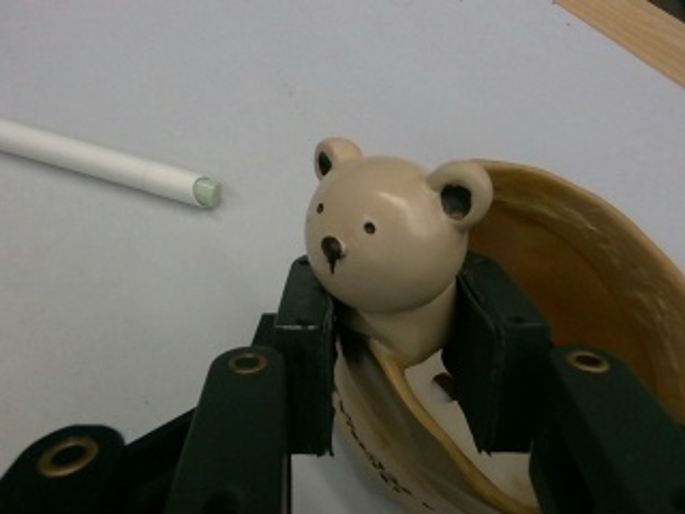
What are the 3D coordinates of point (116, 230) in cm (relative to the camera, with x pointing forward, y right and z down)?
(18.0, -8.7, -1.0)

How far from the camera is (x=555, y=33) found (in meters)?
0.264

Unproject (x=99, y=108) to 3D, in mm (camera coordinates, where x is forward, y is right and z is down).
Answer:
(210, -110, -67)

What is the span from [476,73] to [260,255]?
0.152 m

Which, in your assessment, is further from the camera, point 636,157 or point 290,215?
point 636,157

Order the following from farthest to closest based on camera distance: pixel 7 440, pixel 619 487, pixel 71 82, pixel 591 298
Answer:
pixel 71 82
pixel 7 440
pixel 591 298
pixel 619 487

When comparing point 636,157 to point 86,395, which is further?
point 636,157

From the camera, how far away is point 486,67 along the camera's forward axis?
244mm

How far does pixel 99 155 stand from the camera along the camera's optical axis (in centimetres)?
18.6

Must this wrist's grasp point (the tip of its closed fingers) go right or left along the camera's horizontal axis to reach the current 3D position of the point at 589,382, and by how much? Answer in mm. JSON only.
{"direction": "right", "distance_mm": 24}

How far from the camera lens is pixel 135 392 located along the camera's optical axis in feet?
0.496

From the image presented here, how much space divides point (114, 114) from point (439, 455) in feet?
0.671

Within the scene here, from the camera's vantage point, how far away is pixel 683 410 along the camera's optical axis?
83 mm

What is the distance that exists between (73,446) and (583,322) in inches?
4.09

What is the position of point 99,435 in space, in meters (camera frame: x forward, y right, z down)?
(0.062, -0.032, 0.024)

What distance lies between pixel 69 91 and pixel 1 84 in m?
0.031

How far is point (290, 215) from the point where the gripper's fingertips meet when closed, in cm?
8.7

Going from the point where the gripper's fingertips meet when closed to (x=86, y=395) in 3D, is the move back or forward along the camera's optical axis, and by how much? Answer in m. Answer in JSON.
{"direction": "forward", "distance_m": 0.038}

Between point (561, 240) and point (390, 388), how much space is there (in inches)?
2.14

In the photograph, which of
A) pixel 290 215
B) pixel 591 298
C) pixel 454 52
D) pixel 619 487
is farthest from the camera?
pixel 454 52

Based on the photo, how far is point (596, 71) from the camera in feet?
0.816

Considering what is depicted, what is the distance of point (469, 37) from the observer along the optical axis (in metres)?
0.255

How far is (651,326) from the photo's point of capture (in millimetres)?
89

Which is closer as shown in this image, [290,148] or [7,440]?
[7,440]

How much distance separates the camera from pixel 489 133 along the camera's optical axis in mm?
220

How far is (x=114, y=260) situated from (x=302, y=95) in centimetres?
11.4

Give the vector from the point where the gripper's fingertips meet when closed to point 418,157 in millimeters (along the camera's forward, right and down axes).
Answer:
(97, 24, -53)
